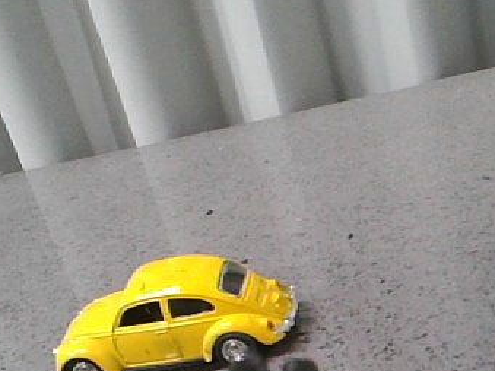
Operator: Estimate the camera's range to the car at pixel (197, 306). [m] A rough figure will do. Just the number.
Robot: 0.29
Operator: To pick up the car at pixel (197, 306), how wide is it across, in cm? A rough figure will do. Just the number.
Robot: 5
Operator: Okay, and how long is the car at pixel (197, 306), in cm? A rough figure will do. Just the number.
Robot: 10
